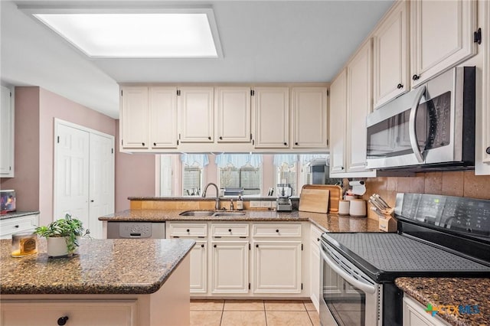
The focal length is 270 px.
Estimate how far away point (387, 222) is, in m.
1.808
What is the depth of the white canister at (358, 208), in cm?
254.7
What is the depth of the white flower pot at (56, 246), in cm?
123.8
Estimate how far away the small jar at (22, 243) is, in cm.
129.1
